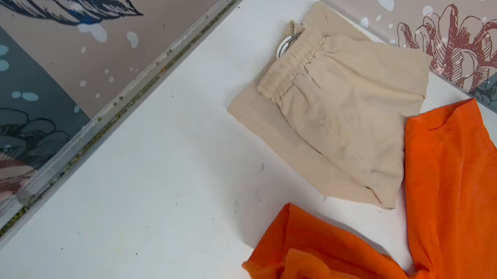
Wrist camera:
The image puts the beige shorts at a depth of 32.8 centimeters.
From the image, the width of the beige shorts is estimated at 24.3 centimeters.
